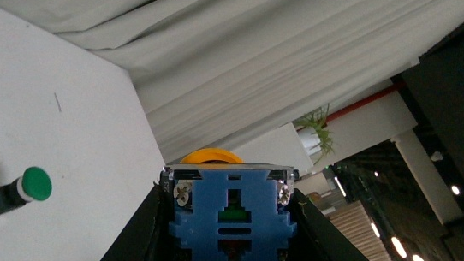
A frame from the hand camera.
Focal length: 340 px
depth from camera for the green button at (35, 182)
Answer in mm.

357 mm

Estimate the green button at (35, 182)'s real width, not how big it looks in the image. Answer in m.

0.030 m

